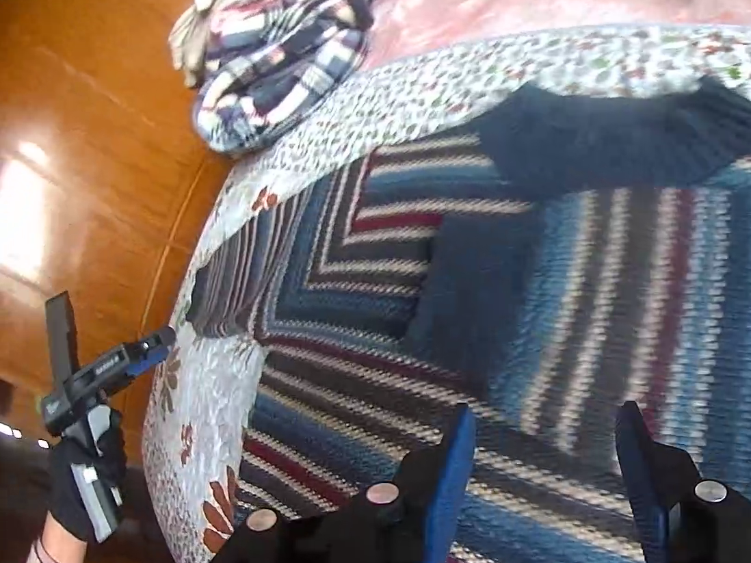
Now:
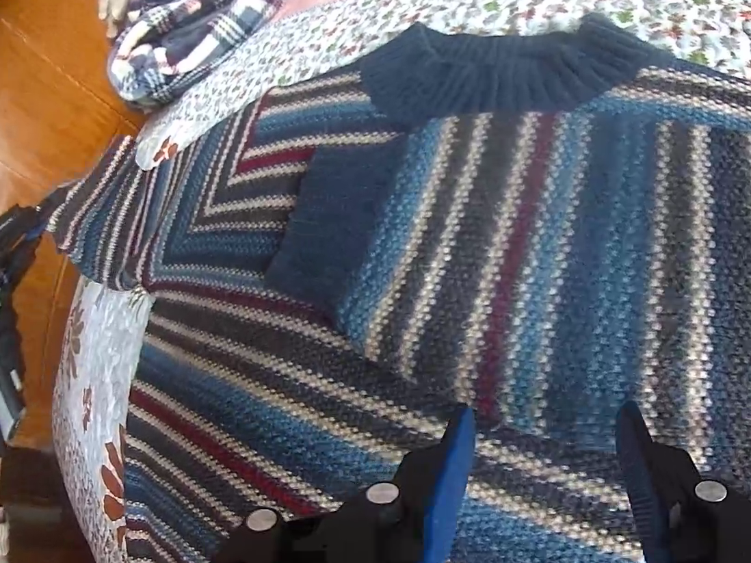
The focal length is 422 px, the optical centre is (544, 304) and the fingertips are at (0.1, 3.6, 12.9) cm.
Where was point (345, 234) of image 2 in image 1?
[489, 307]
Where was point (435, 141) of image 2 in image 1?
[576, 217]
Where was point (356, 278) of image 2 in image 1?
[506, 353]
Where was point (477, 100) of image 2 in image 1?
[607, 171]
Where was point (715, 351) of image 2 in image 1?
out of view
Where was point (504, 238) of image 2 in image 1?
[656, 319]
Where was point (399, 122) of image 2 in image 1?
[529, 191]
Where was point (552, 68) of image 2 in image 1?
[678, 138]
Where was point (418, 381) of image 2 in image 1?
[578, 454]
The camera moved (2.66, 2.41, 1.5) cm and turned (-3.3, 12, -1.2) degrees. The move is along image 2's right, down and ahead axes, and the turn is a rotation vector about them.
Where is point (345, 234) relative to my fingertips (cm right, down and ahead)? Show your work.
Match in image 1: (489, 307)
Lens distortion: too large to triangulate
Depth ~ 19.3 cm
Right of the camera ~ -10.0 cm
Down from the camera ~ -3.5 cm
Offset = (right, down, depth) - fingertips = (-10.0, -3.5, 19.3) - (0.1, 3.6, 12.9) = (-10.1, -7.1, 6.4) cm
Between the fingers? no
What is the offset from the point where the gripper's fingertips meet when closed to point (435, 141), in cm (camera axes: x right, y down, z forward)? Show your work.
Match in image 1: (576, 217)
Lens distortion: too large to triangulate
Depth ~ 19.2 cm
Right of the camera ~ -5.4 cm
Down from the camera ~ -8.1 cm
Offset = (right, down, depth) - fingertips = (-5.4, -8.1, 19.2) - (0.1, 3.6, 12.9) = (-5.5, -11.7, 6.3) cm
Between the fingers? no
